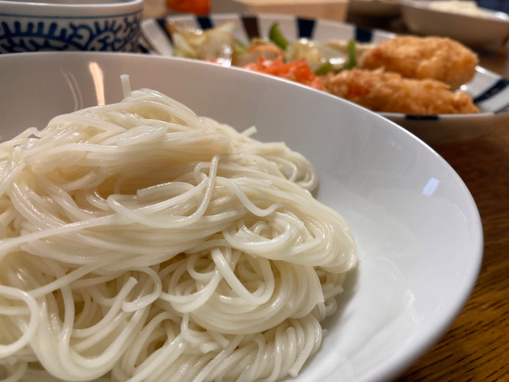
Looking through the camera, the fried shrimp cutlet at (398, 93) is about 330 millimetres away.
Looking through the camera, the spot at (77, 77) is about 250 millimetres away.
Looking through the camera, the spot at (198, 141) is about 205 millimetres away.
